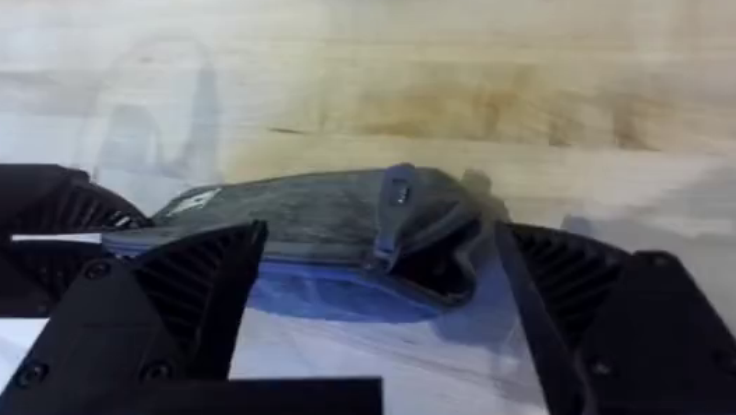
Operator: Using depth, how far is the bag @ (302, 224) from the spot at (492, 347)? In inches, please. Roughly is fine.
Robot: ~5 in
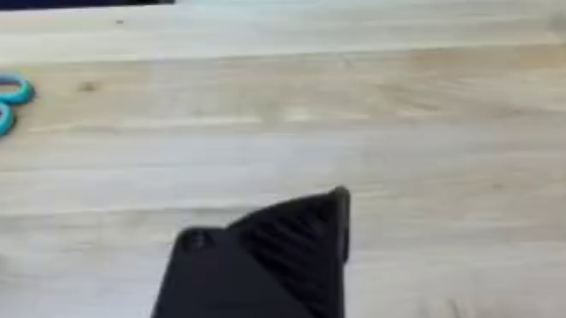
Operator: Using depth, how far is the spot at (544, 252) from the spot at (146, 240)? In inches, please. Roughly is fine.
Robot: ~13 in
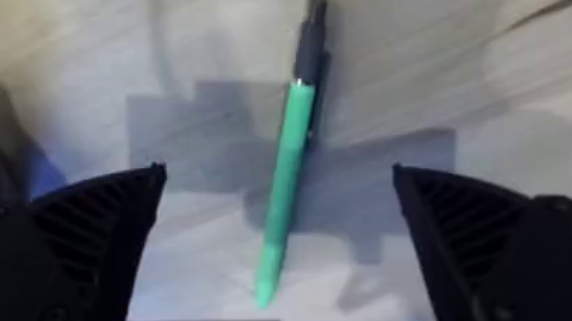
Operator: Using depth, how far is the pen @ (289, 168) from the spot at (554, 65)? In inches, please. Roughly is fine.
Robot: ~4 in
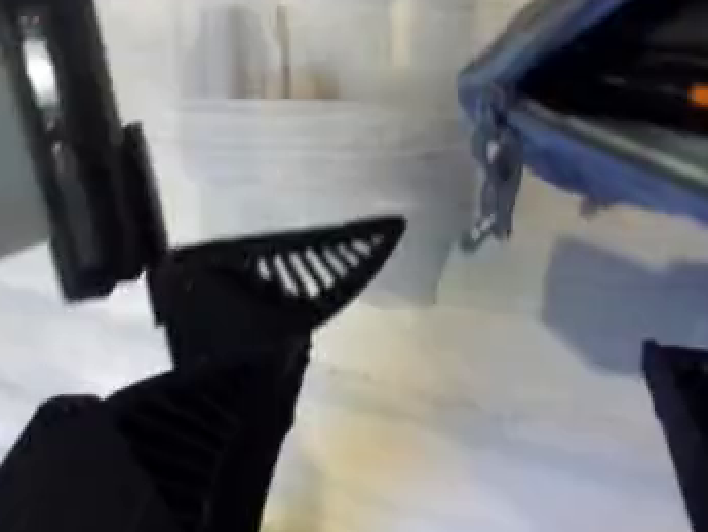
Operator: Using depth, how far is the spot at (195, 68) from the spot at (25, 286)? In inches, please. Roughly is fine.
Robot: ~10 in
